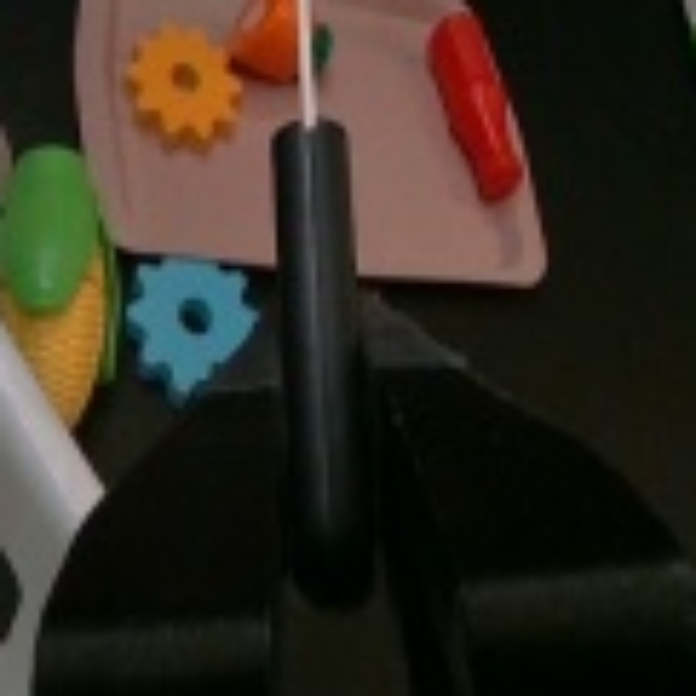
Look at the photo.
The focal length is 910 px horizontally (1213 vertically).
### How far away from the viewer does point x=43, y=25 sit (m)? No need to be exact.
~0.42 meters.

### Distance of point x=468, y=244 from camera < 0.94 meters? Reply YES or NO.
YES.

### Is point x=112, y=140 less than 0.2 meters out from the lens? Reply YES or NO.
NO.

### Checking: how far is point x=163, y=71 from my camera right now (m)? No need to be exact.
~0.42 meters.

